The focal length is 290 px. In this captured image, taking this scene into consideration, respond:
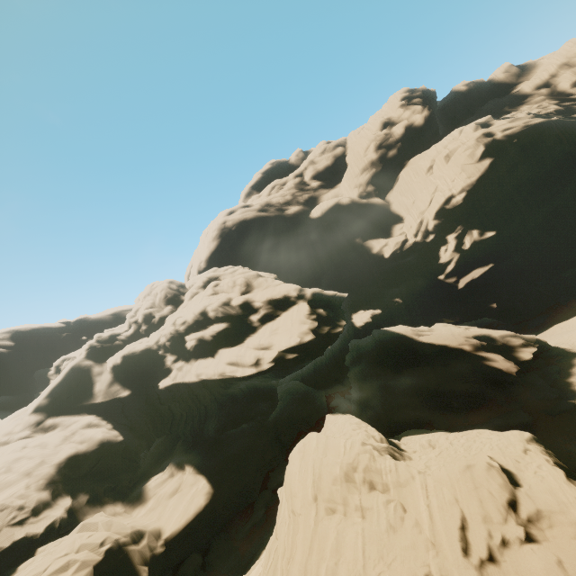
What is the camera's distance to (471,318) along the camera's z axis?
53.2 meters

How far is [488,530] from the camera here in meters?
10.5

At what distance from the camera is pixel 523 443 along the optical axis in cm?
1465

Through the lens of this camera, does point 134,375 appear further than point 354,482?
Yes

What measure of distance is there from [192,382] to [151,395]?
636cm

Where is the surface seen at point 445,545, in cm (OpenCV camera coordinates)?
(574, 942, 1052)

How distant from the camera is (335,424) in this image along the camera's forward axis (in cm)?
1959

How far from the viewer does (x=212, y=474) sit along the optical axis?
2652 cm

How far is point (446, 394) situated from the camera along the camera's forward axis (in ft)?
91.8

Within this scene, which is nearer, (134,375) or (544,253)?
(134,375)

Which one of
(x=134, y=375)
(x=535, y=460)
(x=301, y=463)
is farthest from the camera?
(x=134, y=375)

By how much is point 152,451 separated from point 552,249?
70.2 m

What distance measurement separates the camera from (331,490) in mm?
13867

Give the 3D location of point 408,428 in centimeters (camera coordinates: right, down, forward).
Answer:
(1209, 1418, 2898)

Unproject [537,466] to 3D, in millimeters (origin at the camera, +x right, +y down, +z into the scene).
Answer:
(10894, 7793, 12562)

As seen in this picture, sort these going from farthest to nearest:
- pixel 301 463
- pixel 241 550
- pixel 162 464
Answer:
1. pixel 162 464
2. pixel 241 550
3. pixel 301 463

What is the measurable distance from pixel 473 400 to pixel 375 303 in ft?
115

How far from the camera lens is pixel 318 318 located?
28.5 meters

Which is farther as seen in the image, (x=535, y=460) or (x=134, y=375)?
(x=134, y=375)

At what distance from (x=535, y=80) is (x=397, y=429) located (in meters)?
95.0

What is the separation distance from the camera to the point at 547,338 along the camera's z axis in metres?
41.8

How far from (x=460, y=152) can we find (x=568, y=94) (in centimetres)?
3692

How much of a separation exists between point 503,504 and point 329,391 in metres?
41.2
